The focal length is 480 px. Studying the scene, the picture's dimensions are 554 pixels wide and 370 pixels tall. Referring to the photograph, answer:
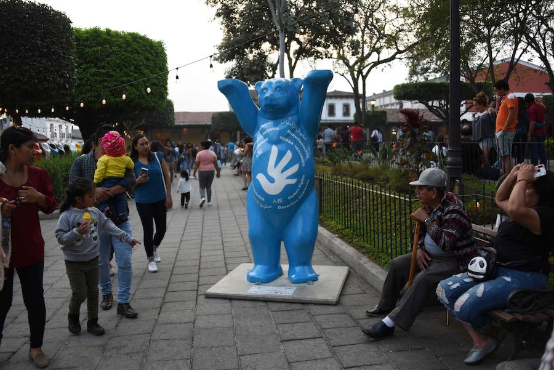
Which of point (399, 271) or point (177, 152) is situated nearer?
point (399, 271)

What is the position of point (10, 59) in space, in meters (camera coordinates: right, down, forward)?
(-6.39, -3.01, 11.50)

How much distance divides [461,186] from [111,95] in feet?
65.4

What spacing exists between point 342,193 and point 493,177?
259cm

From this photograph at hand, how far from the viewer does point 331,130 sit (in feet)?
70.0

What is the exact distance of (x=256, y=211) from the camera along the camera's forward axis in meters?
5.03

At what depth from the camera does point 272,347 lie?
3.57 metres

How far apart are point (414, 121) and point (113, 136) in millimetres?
5241

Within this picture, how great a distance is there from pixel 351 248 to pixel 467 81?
31.8m

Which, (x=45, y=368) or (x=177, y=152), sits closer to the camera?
(x=45, y=368)

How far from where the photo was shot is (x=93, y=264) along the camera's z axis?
389 centimetres

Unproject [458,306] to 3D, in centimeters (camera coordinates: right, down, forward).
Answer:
(119, 80, 315)

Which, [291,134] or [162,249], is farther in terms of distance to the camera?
[162,249]

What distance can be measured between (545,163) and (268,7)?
16.5 metres

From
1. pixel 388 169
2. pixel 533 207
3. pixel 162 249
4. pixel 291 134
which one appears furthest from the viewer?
pixel 388 169

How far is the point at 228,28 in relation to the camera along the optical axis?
22250 mm

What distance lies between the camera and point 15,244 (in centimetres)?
330

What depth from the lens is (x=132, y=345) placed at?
370cm

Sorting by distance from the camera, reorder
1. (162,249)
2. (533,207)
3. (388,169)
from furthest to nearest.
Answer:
(388,169) > (162,249) > (533,207)

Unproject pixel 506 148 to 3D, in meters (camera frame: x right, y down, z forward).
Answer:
(3.66, -0.58, 7.63)

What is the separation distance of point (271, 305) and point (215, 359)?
3.84 ft

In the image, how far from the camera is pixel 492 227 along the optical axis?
4277mm

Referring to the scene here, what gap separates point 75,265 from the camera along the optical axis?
3.79m
